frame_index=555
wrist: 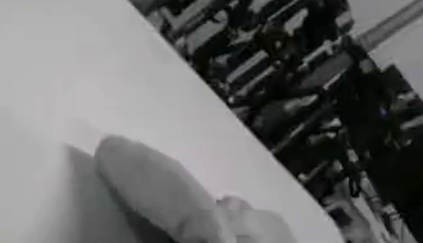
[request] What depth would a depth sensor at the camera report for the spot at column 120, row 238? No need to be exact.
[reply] 29 centimeters
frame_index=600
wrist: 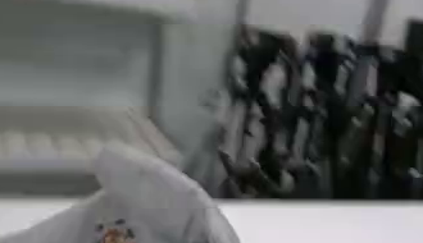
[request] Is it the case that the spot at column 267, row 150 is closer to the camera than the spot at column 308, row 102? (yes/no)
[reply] Yes
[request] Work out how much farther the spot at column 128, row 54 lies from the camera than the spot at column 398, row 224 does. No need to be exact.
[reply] 57 centimeters
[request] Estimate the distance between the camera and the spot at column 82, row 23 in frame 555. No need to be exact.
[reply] 40 centimeters
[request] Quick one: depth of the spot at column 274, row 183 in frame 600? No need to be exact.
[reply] 130 centimeters
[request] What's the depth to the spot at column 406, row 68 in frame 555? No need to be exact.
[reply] 208 centimeters
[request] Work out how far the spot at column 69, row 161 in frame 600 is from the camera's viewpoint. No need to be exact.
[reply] 93 centimeters
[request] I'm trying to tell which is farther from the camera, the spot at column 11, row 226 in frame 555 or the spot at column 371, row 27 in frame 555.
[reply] The spot at column 371, row 27 in frame 555
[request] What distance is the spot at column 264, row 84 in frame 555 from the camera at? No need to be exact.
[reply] 145 centimeters
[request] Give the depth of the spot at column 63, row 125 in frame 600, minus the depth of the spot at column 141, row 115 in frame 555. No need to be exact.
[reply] 73 centimeters
